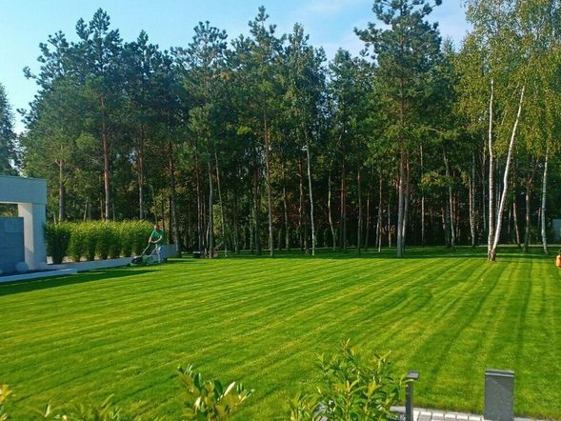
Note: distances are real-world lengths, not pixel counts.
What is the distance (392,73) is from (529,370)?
78.9 ft

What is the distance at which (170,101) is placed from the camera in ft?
113

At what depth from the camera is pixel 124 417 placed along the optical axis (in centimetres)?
428

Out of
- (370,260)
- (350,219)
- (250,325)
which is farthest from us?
(350,219)

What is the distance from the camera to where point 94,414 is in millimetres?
4155

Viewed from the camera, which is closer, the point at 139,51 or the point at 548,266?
the point at 548,266

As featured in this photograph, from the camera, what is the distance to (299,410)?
4.09m

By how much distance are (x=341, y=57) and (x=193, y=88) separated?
9.72m

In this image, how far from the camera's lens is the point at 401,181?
99.2 feet

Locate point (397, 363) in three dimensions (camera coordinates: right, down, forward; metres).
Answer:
(1.53, 2.00, 8.12)

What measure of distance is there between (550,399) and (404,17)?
89.3 feet

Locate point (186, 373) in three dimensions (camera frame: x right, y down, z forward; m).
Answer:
(-0.59, 1.01, 3.84)

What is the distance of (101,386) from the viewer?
7015 millimetres

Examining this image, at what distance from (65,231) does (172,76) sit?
511 inches

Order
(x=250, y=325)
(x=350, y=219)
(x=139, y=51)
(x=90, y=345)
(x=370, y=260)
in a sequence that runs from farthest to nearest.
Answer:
(x=350, y=219)
(x=139, y=51)
(x=370, y=260)
(x=250, y=325)
(x=90, y=345)

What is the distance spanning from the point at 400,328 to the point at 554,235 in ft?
149

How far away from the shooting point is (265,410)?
6.10 metres

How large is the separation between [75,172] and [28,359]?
31.1 metres

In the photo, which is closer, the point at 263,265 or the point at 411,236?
the point at 263,265

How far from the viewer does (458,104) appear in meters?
27.6

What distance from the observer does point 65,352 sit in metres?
8.79

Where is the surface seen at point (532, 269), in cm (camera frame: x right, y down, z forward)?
(896, 209, 2230)

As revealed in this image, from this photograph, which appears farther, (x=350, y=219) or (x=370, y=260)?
(x=350, y=219)
